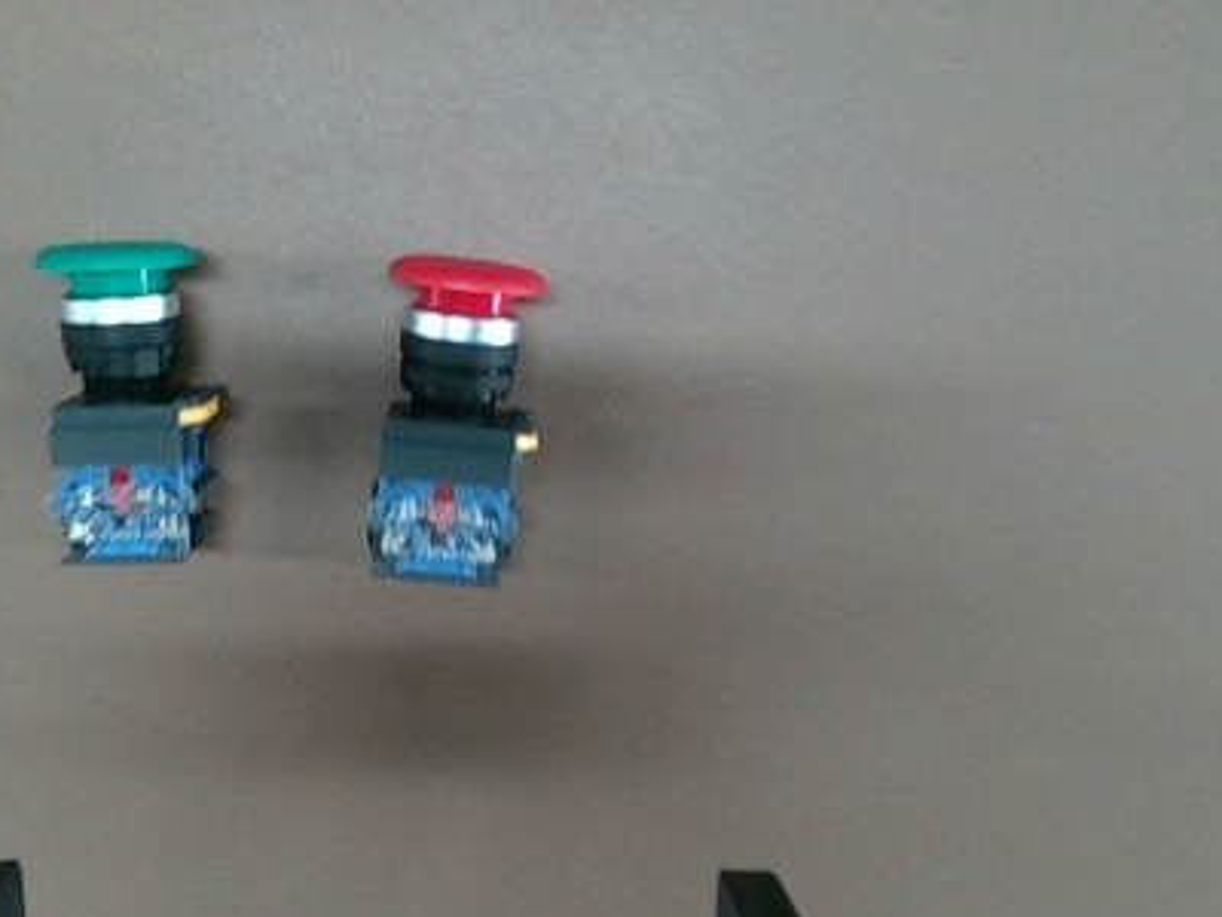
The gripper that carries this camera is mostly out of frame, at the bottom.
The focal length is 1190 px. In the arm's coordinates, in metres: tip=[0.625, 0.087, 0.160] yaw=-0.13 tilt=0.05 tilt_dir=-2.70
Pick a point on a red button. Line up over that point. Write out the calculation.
Red button: pixel (459, 417)
Spot straight below the gripper: (438, 604)
Gap right in the picture: about 0.007 m
Gap up in the picture: about 0.053 m
Picture right, in the arm's axes = (cos(yaw), sin(yaw)) = (cos(-0.13), sin(-0.13)) = (0.992, -0.130)
Picture up, in the arm's axes = (-sin(yaw), cos(yaw)) = (0.130, 0.992)
Move = gap right * picture right + gap up * picture up = 0.007 * (0.992, -0.130) + 0.053 * (0.130, 0.992) = (0.014, 0.052) m
New position = tip + move = (0.625, 0.087) + (0.014, 0.052) = (0.639, 0.139) m
Distance to move = sqrt(0.014^2 + 0.052^2) = 0.054 m
Already lined up (within 0.02 m)? 0.054 >= 0.02, so no
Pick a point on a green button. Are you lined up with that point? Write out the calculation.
Green button: pixel (123, 398)
Spot straight below the gripper: (438, 604)
Gap right in the picture: about -0.075 m
Gap up in the picture: about 0.059 m
Picture right, in the arm's axes = (cos(yaw), sin(yaw)) = (cos(-0.13), sin(-0.13)) = (0.992, -0.130)
Picture up, in the arm's axes = (-sin(yaw), cos(yaw)) = (0.130, 0.992)
Move = gap right * picture right + gap up * picture up = -0.075 * (0.992, -0.130) + 0.059 * (0.130, 0.992) = (-0.067, 0.068) m
New position = tip + move = (0.625, 0.087) + (-0.067, 0.068) = (0.558, 0.155) m
Distance to move = sqrt((-0.067)^2 + 0.068^2) = 0.095 m
Lined up (within 0.02 m)? 0.095 >= 0.02, so no
